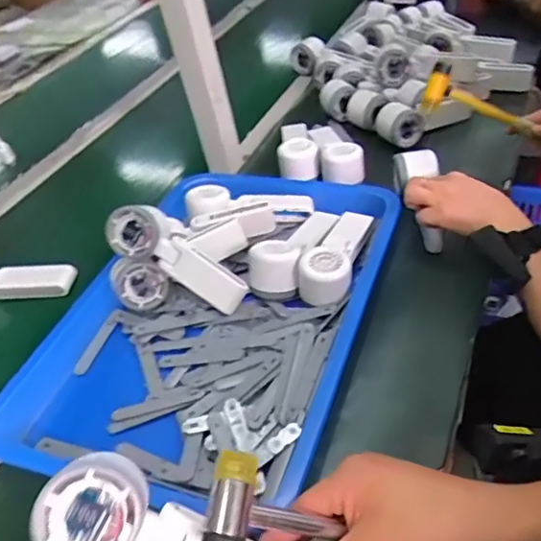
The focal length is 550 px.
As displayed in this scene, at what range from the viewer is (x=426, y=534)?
301mm

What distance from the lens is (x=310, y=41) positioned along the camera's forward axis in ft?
3.78

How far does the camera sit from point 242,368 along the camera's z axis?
56.2 centimetres

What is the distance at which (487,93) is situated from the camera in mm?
950

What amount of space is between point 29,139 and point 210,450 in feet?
4.18

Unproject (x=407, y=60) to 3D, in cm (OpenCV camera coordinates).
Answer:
(22.7, -34.4, 91.4)

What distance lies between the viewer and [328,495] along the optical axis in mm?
328

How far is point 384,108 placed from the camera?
877mm

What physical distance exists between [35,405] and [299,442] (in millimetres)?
282

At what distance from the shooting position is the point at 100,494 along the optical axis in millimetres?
305

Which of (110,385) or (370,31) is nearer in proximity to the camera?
(110,385)

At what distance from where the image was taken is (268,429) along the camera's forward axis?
1.660 feet

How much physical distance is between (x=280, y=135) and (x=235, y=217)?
0.28 m

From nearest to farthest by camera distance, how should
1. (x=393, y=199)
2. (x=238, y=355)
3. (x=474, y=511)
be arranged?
(x=474, y=511) → (x=238, y=355) → (x=393, y=199)

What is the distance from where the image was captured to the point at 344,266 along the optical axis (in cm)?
59.3

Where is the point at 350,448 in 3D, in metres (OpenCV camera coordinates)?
(0.074, 0.166, 0.493)

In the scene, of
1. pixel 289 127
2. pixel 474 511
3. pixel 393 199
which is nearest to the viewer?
pixel 474 511

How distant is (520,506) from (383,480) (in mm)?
81

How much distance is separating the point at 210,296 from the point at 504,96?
0.68 metres

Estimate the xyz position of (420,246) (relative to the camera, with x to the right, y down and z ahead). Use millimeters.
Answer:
(190, -29, 682)

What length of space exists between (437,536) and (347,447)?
0.20 m

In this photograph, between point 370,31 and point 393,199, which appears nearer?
point 393,199

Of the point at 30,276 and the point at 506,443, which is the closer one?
the point at 506,443
